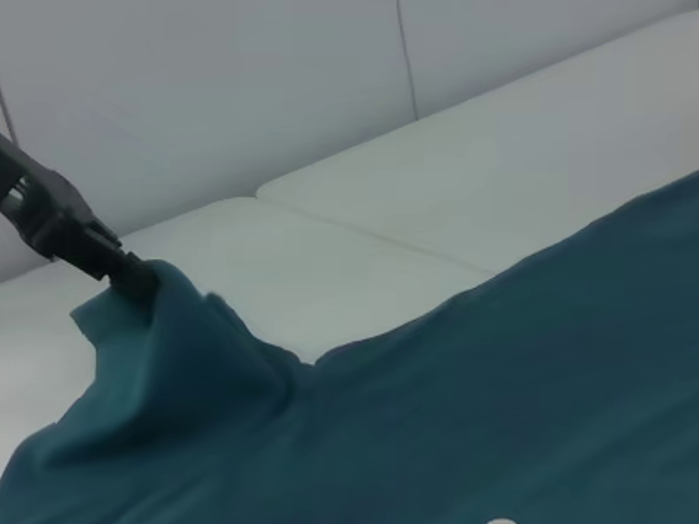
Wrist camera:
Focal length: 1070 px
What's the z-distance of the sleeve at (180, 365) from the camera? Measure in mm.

554 mm

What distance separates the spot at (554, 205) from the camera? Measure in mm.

784 mm

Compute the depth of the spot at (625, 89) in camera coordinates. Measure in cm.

101.3 cm

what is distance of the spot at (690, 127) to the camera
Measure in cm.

88.0 cm

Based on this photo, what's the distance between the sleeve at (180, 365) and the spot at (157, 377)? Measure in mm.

14 mm

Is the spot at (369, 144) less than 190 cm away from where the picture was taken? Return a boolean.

true

